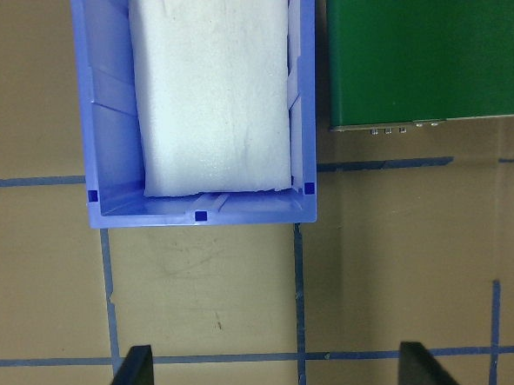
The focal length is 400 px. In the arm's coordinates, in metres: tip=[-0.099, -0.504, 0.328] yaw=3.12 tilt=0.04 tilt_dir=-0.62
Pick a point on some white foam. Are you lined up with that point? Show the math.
White foam: pixel (210, 56)
Going straight down, the gripper lands at: (263, 232)
Gap right in the picture ~ -0.055 m
Gap up in the picture ~ 0.199 m
Picture right, in the arm's axes = (cos(yaw), sin(yaw)) = (cos(3.12), sin(3.12)) = (-1.000, 0.022)
Picture up, in the arm's axes = (-sin(yaw), cos(yaw)) = (-0.022, -1.000)
Move = gap right * picture right + gap up * picture up = -0.055 * (-1.000, 0.022) + 0.199 * (-0.022, -1.000) = (0.051, -0.200) m
New position = tip + move = (-0.099, -0.504) + (0.051, -0.200) = (-0.048, -0.704) m
Distance to move = sqrt(0.051**2 + (-0.200)**2) = 0.206 m
Lined up (within 0.02 m)? 0.206 >= 0.02, so no
